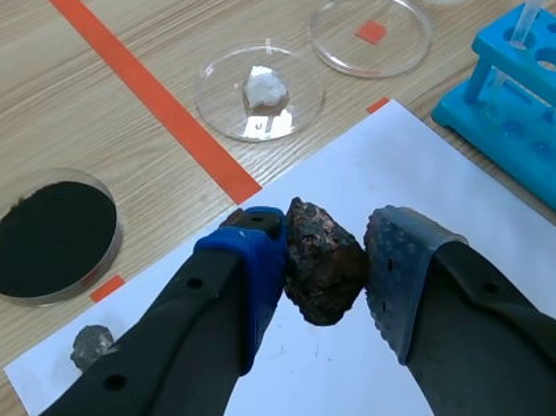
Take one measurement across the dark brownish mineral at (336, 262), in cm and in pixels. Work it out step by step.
Real size ≈ 2.0 cm
Edges: (289, 261), (368, 263)
Apparent size = sqrt((368 - 289)^2 + (263 - 261)^2) = 79 px
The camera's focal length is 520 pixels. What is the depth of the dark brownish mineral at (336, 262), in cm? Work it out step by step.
Distance = focal length * real size / apparent size = 520 * 2.0 / 79 = 13.2 cm
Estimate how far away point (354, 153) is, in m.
0.338
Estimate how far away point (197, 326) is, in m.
0.089
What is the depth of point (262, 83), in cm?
35.0
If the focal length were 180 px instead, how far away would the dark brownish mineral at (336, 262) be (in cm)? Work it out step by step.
Distance = focal length * real size / apparent size = 180 * 2.0 / 79 = 4.6 cm
